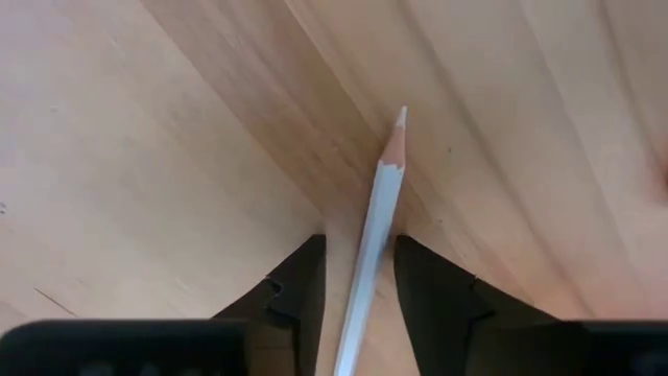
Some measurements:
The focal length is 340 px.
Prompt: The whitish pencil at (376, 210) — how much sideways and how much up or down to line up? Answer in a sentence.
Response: I'd say 0.1 cm to the right and 1.9 cm up.

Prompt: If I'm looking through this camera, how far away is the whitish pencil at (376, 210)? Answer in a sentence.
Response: The depth is 8.9 cm.

